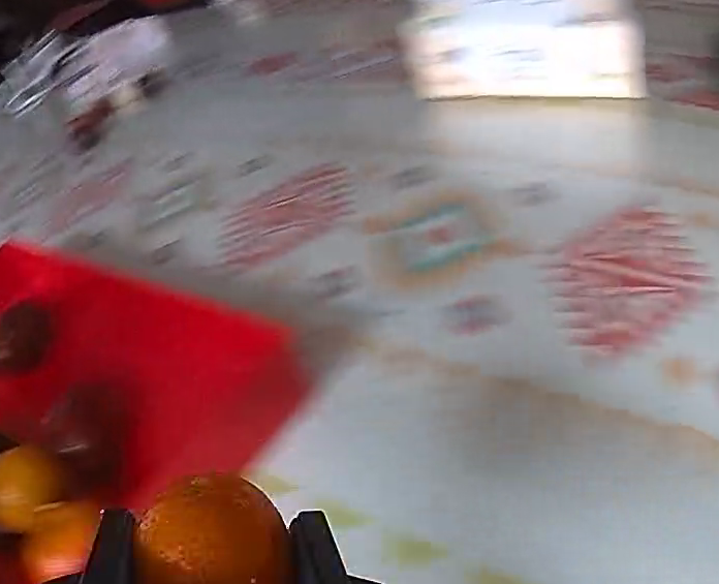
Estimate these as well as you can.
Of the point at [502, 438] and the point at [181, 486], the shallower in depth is the point at [181, 486].
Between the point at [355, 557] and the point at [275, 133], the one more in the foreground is the point at [355, 557].
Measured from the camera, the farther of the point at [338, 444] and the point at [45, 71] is the point at [45, 71].
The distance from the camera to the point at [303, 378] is 241 mm.
